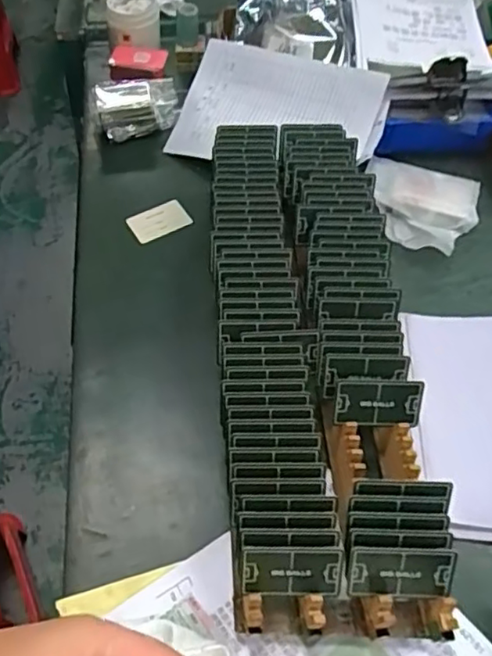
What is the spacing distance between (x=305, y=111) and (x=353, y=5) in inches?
9.63

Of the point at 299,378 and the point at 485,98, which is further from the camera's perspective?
the point at 485,98

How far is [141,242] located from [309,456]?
1.349ft

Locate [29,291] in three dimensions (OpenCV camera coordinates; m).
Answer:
(-0.652, -0.110, 1.695)

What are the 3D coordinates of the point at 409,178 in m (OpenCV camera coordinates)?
(0.237, -0.223, 0.902)

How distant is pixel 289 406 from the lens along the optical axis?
1.914 ft

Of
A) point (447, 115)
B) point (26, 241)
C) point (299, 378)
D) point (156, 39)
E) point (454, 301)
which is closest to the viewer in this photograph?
point (299, 378)

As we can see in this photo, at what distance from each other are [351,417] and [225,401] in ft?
0.423

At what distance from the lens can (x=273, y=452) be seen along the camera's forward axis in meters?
0.559

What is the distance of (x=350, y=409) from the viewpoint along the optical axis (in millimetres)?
615

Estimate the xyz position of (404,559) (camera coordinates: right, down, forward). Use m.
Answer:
(0.125, 0.187, 0.523)

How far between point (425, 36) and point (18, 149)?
4.995 ft

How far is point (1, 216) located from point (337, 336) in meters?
1.536

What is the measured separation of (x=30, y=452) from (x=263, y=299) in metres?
1.003

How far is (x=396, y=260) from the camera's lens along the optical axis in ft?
2.714

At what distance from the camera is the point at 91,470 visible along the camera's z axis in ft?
2.095

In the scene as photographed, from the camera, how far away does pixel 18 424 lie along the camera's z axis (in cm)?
144.2

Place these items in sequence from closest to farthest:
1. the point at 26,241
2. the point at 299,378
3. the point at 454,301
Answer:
the point at 299,378 < the point at 454,301 < the point at 26,241

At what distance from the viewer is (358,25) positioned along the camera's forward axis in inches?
38.13

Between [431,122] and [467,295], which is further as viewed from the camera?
[431,122]

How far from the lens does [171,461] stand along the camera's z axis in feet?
2.142

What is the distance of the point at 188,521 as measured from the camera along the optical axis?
62.1cm

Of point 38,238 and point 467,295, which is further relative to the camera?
point 38,238
